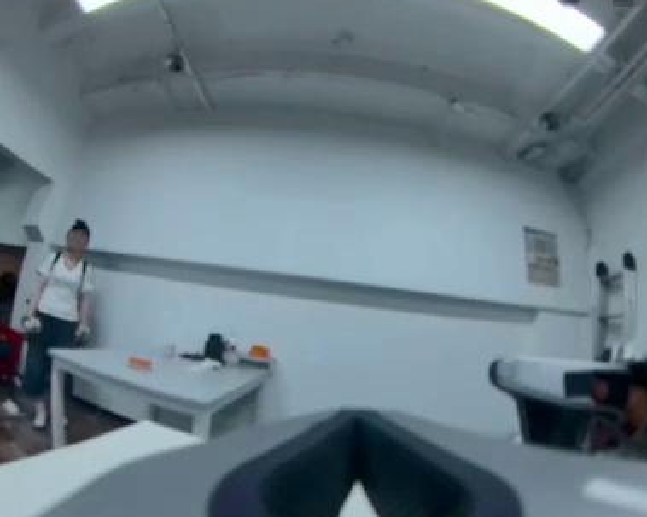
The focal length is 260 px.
pixel (285, 89) depth from viewpoint = 2.18 m
viewer distance to pixel (492, 316) = 1.84 m
depth of pixel (429, 115) = 2.13 m
pixel (256, 212) ↔ pixel (159, 227) distance = 0.88 m
sensor-to-pixel (159, 227) distance = 2.09 m
